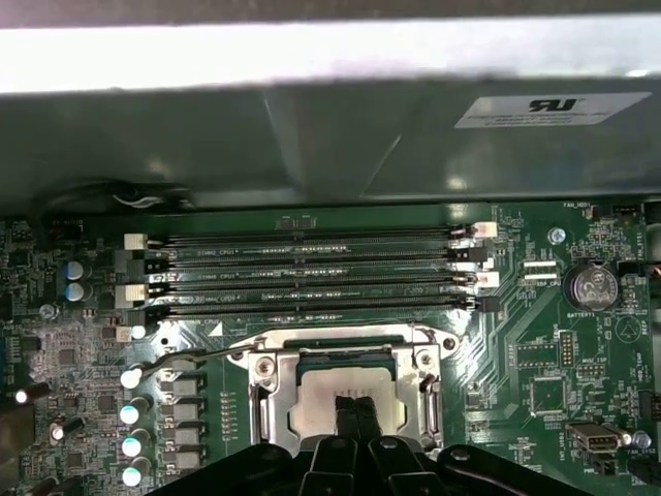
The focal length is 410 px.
Comparing the dull silver-grey square cpu @ [317, 400] and point [639, 67], the more distant object is the dull silver-grey square cpu @ [317, 400].
The distance between the lens and point [250, 365] is 17.6 cm.
The z-distance from the camera to point [489, 338] is 18.4 cm.
